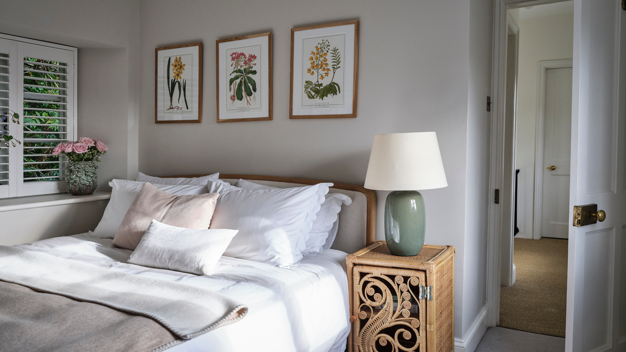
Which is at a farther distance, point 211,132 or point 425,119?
point 211,132

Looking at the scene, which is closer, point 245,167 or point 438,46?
point 438,46

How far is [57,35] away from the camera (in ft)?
10.3

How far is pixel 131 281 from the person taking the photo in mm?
1704

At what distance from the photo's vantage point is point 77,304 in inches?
57.5

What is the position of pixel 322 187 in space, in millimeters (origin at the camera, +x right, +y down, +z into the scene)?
(54, 65, 2353)

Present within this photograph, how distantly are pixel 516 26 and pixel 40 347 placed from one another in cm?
384

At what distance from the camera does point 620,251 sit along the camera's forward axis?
2.08 metres

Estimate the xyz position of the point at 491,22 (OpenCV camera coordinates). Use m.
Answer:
(1.13, -0.97, 2.75)

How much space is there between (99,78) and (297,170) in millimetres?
1984

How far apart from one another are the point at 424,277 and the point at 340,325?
0.45 m

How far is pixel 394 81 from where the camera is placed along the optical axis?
2502 mm

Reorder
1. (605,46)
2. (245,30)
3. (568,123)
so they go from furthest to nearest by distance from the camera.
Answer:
(568,123) → (245,30) → (605,46)

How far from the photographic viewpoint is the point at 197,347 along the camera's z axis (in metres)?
1.32

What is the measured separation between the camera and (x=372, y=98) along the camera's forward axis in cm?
257

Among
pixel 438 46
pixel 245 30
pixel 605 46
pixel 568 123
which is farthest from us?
pixel 568 123

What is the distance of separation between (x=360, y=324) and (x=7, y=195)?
275 cm

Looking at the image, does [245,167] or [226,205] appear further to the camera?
[245,167]

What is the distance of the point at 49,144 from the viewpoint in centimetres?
351

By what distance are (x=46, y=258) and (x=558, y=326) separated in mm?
3010

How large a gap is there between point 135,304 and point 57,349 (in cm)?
33

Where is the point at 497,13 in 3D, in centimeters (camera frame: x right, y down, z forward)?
(117, -103, 276)

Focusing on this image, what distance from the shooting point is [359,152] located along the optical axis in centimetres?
263
